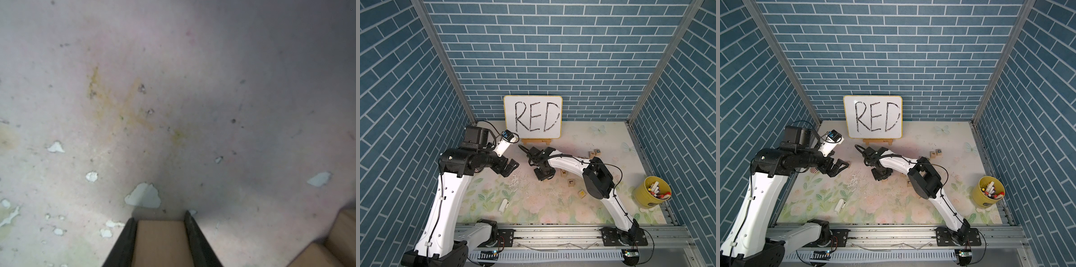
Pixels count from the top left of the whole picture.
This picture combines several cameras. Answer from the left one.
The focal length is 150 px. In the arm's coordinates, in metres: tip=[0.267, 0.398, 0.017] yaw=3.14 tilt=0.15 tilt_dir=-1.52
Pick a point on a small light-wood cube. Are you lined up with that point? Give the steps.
Small light-wood cube: pixel (161, 244)
Going straight down, the gripper lands at: (157, 222)
Gap right in the image ≈ 0.003 m
Gap up in the image ≈ 0.005 m, ignoring height (the point only appears below the landing spot because of the viewpoint)
Image right, in the arm's axes = (cos(yaw), sin(yaw)) = (cos(3.14), sin(3.14)) = (-1.000, 0.002)
Image up, in the arm's axes = (-sin(yaw), cos(yaw)) = (-0.002, -1.000)
Move = gap right × image right + gap up × image up = 0.003 × (-1.000, 0.002) + 0.005 × (-0.002, -1.000) = (-0.003, -0.005) m
New position = tip + move = (0.267, 0.398) + (-0.003, -0.005) = (0.264, 0.393) m
Distance to move = √((-0.003)² + (-0.005)²) = 0.006 m
Lined up (within 0.02 m)? 0.006 < 0.02, so yes
